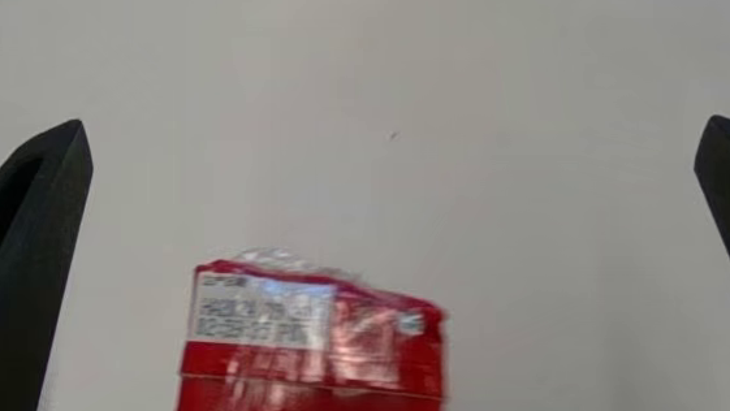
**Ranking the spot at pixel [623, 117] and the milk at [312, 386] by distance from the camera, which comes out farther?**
spot at pixel [623, 117]

